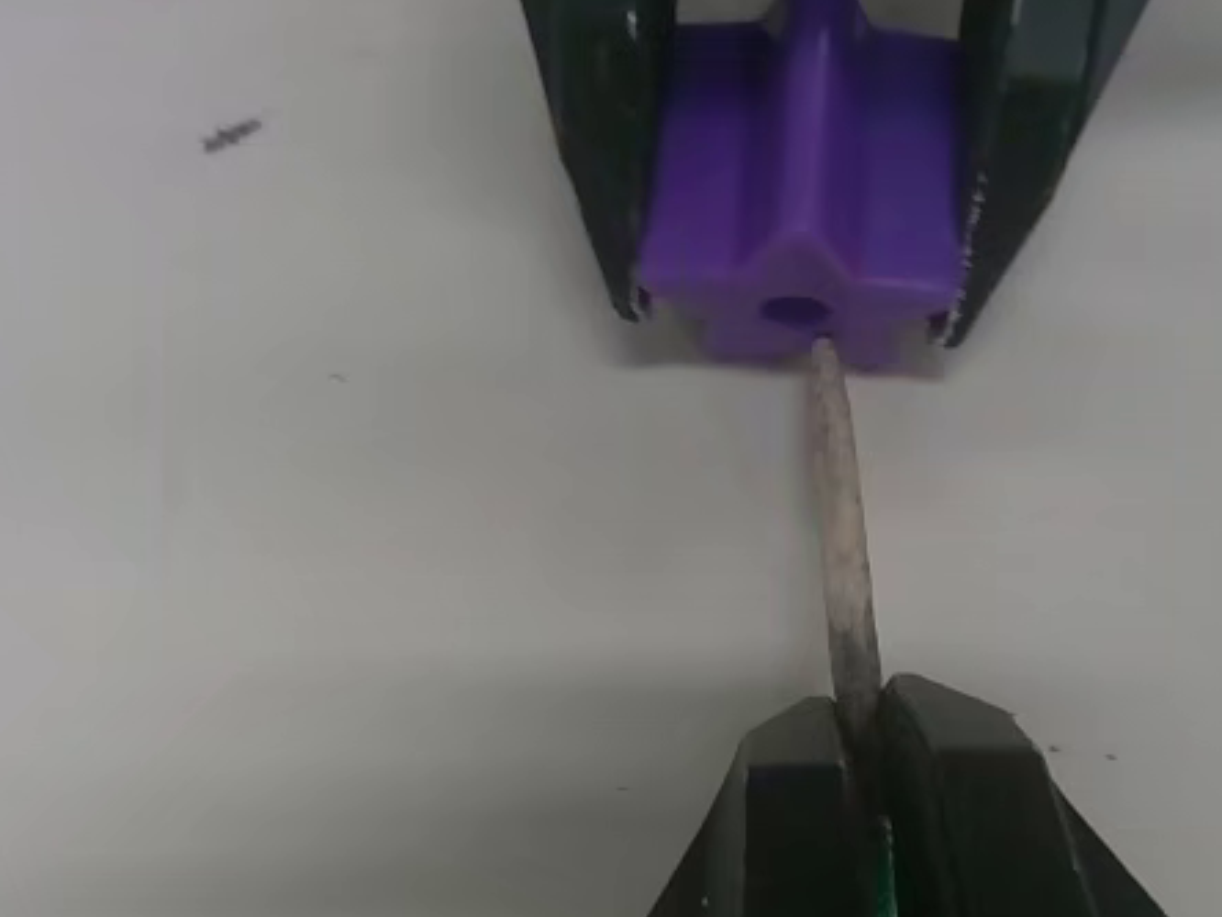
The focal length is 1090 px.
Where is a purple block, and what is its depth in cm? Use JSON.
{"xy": [802, 221], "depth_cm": 9.7}
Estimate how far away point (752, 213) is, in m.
0.101
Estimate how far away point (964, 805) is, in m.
0.073
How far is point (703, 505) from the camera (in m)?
0.119
